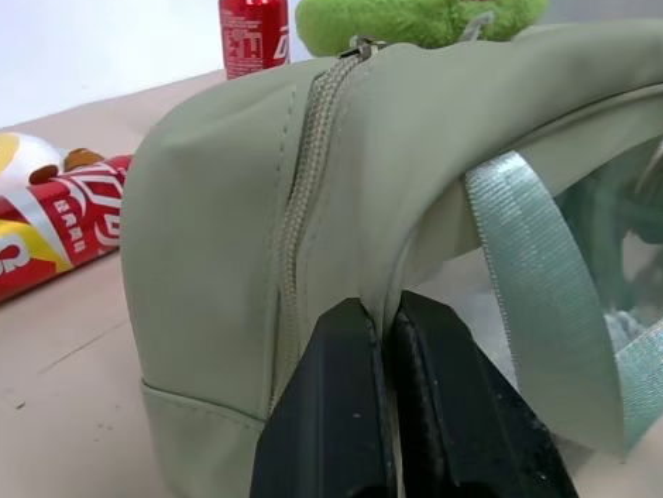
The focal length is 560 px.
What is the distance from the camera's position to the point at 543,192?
4.39 inches

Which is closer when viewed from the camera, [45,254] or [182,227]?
[182,227]

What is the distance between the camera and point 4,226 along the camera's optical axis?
0.979 feet

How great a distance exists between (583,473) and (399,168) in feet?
0.577

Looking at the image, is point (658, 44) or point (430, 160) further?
point (658, 44)

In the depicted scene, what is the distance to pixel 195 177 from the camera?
0.426ft

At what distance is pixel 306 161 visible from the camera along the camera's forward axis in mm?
119

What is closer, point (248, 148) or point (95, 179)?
point (248, 148)

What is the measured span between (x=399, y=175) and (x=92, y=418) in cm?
20.3

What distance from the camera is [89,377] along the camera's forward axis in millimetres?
264

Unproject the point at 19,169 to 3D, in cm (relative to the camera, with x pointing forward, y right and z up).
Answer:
(35.2, -19.8, 5.0)

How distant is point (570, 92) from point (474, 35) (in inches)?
1.65

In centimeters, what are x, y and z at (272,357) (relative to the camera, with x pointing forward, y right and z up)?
(13.1, -1.4, -2.6)

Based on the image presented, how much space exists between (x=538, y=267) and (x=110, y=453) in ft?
0.633

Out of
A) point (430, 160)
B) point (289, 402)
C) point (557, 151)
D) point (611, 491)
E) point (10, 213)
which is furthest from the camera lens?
point (10, 213)

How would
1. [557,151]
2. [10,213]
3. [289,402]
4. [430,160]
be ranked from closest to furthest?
[289,402]
[430,160]
[557,151]
[10,213]

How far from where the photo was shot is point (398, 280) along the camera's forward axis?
0.306ft

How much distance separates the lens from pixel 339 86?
12.1cm

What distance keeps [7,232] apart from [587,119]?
28.9 cm

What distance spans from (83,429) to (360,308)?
19.4 cm

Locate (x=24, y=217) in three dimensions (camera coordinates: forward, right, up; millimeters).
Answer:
(306, -170, 17)

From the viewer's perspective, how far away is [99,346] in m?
0.284

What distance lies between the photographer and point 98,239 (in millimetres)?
338
